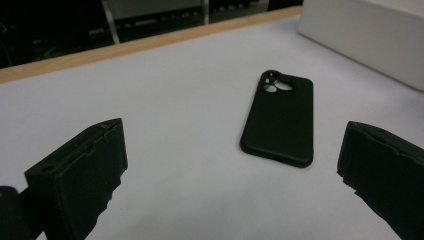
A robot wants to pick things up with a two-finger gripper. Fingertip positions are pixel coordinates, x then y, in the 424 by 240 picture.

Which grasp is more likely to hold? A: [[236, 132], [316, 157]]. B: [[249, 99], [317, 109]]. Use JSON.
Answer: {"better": "B", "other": "off_balance"}

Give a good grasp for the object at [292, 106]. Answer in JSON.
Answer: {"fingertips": [[247, 103], [317, 119]]}

